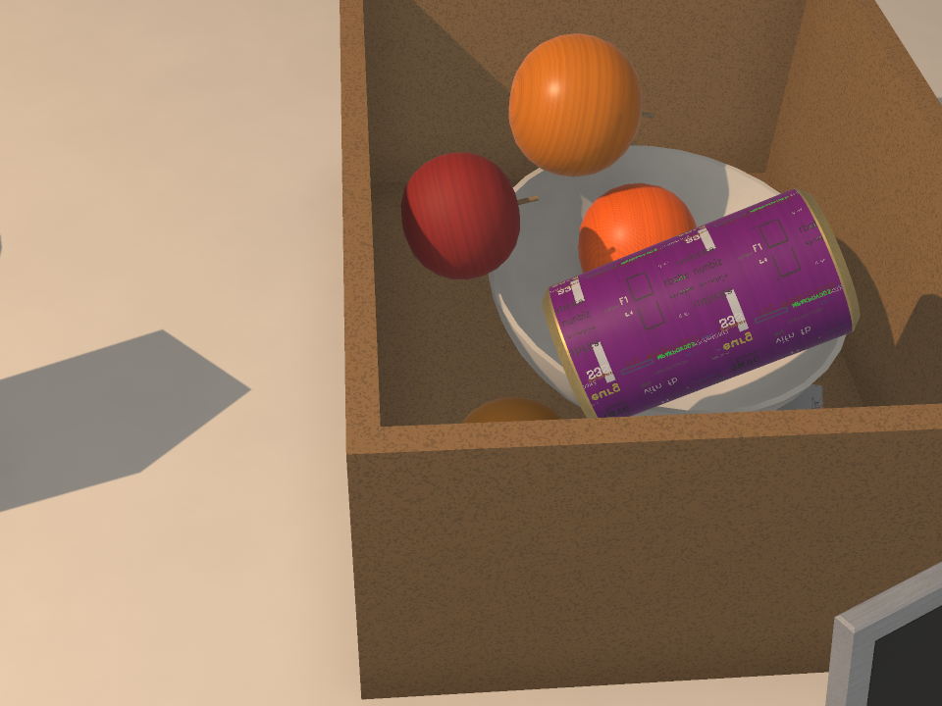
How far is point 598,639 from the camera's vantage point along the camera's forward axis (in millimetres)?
545

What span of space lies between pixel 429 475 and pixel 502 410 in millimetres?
145

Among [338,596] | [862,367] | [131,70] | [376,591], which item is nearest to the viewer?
[376,591]

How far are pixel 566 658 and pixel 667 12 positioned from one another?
1.361 feet

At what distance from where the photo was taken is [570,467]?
1.509 feet

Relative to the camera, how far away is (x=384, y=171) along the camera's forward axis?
83.2cm

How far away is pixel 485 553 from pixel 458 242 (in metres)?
0.15

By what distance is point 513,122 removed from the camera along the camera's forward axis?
0.64 m

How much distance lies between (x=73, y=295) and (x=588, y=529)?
405mm

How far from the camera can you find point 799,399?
664 mm

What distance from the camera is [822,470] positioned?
0.47 m

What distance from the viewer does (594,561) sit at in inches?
19.80

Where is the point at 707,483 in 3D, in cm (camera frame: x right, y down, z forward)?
(9.1, 5.0, 47.4)

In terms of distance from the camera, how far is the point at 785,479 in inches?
18.74

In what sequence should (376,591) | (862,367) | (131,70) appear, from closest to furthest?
1. (376,591)
2. (862,367)
3. (131,70)

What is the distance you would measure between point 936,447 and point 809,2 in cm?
38.9

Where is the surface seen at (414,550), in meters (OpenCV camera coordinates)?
(-0.022, 0.078, 0.488)

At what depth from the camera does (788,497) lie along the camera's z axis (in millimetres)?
484

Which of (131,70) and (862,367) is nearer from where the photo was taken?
(862,367)

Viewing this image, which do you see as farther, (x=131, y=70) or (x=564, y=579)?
(x=131, y=70)

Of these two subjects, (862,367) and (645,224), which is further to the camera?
(862,367)

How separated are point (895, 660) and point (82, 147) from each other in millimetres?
673

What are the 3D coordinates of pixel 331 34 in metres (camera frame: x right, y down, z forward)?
(-0.111, -0.252, 0.980)
